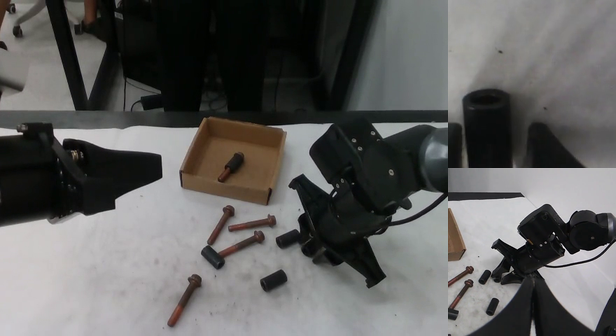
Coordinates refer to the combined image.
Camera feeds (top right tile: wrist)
The estimated distance from the point at (601, 142) to the sleeve at (488, 140) is 0.043 metres.
Along the camera's viewing axis, the point at (464, 85) is 0.125 metres out.
The point at (597, 8) lies at a distance from the point at (547, 143) of about 0.047 metres.
In camera coordinates, the sleeve at (488, 140) has a depth of 0.114 metres.
Measured from the camera, the point at (547, 143) is 0.102 metres away.
The distance from the camera to the point at (601, 142) exceeds that to the point at (543, 145) by 0.021 metres.
